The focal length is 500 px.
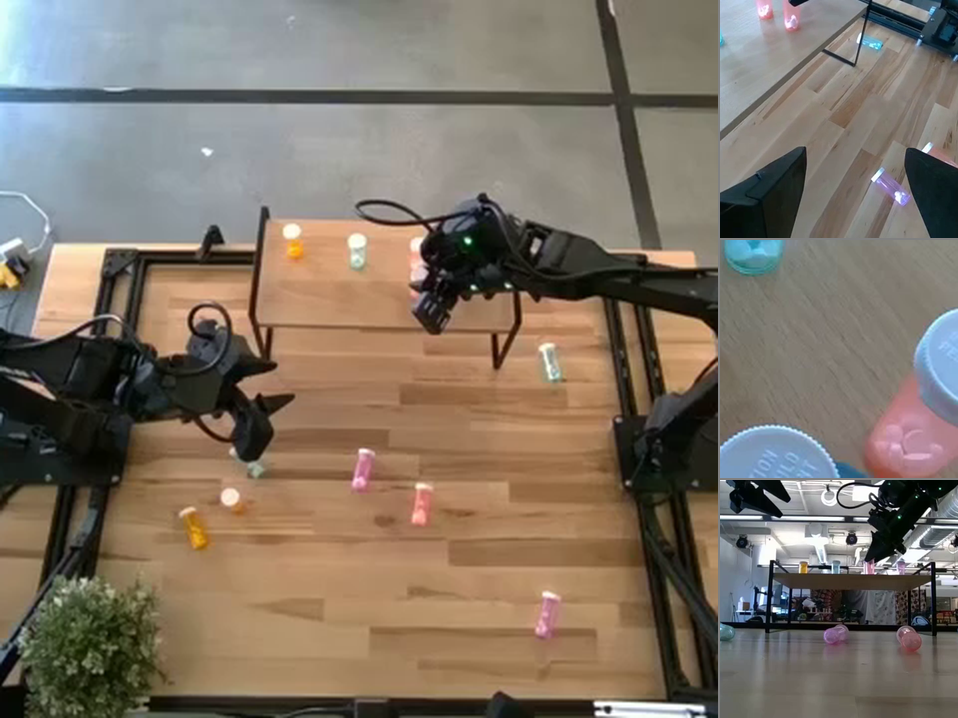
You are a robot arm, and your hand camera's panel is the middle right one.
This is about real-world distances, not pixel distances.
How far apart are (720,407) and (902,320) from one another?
0.075 m

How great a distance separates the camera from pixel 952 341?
0.377 feet

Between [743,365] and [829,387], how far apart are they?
3.0 centimetres

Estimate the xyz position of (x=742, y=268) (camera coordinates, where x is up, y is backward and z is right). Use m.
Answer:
(0.035, -0.188, -0.037)

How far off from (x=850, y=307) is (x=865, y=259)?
2.4cm

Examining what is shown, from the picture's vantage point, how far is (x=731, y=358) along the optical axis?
0.561 ft

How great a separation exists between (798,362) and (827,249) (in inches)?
2.07

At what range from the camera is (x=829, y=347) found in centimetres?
18.1

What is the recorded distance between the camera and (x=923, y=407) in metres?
0.117

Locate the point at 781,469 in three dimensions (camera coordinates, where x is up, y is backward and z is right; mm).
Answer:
(-21, -92, -11)

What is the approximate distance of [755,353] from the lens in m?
0.174

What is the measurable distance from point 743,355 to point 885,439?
2.26 inches

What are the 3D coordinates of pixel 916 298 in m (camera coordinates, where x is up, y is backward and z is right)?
(0.022, -0.198, 0.027)

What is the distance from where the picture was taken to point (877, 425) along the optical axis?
15.9cm

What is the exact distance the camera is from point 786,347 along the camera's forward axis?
0.177m

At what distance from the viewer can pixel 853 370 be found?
0.178 metres

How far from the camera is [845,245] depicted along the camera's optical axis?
0.205 meters

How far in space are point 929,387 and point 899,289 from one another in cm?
9.4
